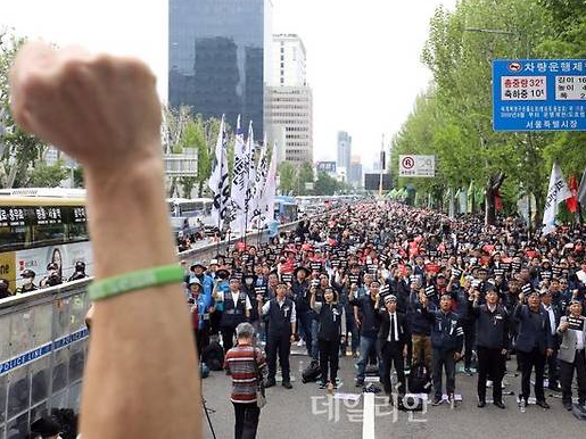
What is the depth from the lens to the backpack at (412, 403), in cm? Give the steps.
Edges: (397, 402), (423, 403)
Physical span across the line of sight: about 37.3 cm
Apparent span = sqrt((423 - 397)^2 + (403 - 402)^2) = 26 px
Focal length: about 730 px
Distance from the camera = focal length * physical span / apparent span = 730 * 37.3 / 26 = 1047.3 cm
